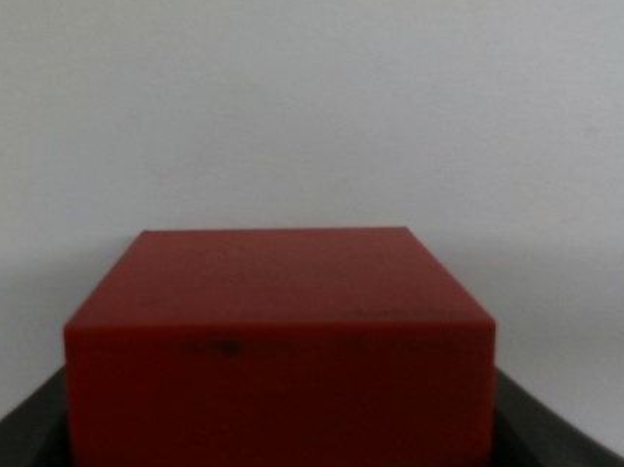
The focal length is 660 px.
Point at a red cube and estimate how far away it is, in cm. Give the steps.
Location: (279, 348)
Endpoints: (66, 349), (493, 349)
Size in the image = 493 − 66 = 427 px
Actual size ≈ 5.2 cm
Depth = focal length × actual size / size in the image = 660 × 5.2 / 427 = 8.0 cm
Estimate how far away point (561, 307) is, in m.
0.127
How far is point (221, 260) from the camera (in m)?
0.105
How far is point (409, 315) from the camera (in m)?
0.082
